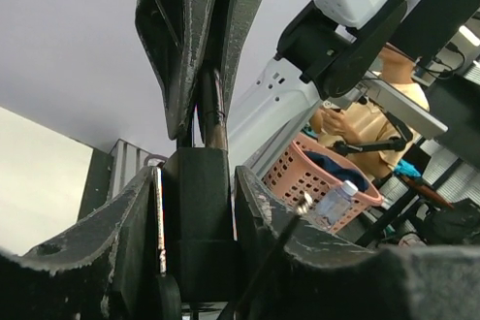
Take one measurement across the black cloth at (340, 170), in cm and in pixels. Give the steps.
Actual size ≈ 16.2 cm
Opposite edges: (305, 151), (369, 186)
Apparent size = sqrt((369 - 305)^2 + (186 - 151)^2) = 73 px
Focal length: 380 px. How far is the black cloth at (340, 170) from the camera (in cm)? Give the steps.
Distance = focal length * actual size / apparent size = 380 * 16.2 / 73 = 84.3 cm
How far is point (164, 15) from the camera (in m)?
0.170
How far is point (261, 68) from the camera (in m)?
0.749
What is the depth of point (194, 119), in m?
0.155
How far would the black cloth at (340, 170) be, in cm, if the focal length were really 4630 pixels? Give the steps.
Distance = focal length * actual size / apparent size = 4630 * 16.2 / 73 = 1027.5 cm
